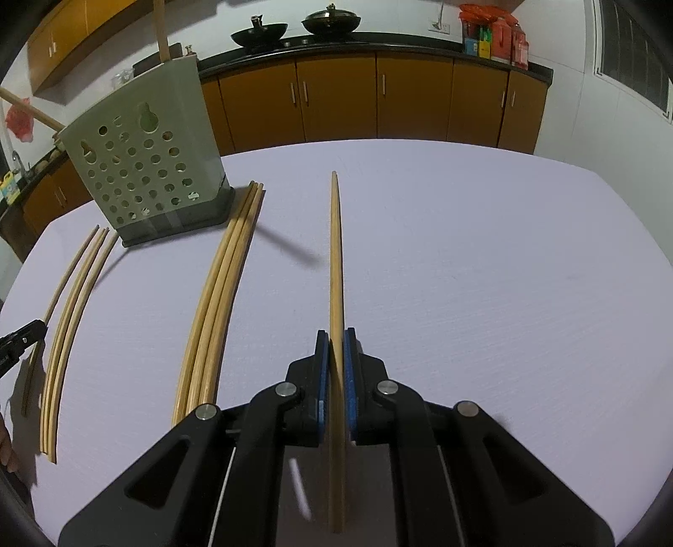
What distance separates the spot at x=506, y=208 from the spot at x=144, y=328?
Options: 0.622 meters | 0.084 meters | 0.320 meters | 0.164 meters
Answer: 0.320 meters
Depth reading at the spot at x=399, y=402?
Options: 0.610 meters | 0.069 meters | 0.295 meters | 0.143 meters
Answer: 0.069 meters
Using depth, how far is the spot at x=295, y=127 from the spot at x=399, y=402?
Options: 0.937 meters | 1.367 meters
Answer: 1.367 meters
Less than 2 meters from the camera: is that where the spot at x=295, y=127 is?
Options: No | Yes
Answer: Yes
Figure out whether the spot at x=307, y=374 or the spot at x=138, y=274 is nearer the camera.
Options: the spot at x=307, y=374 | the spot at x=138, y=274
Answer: the spot at x=307, y=374
